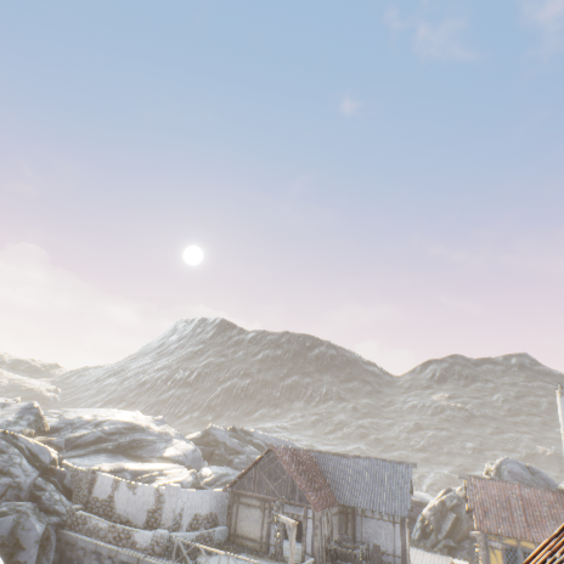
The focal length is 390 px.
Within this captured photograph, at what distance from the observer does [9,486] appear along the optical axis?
68.6ft

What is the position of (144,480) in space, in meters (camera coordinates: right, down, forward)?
(-10.16, 14.54, 27.56)

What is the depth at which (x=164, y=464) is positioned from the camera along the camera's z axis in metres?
32.1

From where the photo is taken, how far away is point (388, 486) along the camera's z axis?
1088 inches

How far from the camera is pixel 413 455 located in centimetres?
8048

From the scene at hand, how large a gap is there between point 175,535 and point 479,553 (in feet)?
56.4

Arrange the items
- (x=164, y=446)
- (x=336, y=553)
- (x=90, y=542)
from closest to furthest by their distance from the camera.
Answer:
(x=90, y=542) → (x=336, y=553) → (x=164, y=446)

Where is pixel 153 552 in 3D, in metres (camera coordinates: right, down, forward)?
(-6.65, 13.85, 19.52)

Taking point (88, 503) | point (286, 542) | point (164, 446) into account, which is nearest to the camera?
point (88, 503)

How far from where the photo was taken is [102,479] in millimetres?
23175

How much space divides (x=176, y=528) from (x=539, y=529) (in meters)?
20.9

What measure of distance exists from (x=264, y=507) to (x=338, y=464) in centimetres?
756

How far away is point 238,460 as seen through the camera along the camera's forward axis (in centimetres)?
4083

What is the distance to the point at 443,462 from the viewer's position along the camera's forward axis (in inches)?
3038

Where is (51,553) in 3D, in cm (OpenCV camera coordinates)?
(-1258, 1484, 2018)

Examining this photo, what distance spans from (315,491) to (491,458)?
7001cm

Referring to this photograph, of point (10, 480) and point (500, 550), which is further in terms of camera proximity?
point (500, 550)

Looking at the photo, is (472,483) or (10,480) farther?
(472,483)

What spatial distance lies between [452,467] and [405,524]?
5642 centimetres

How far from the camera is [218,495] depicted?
24621 mm

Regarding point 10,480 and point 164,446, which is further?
point 164,446

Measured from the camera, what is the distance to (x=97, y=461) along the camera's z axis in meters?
29.7

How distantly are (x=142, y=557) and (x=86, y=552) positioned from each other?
3.85 metres
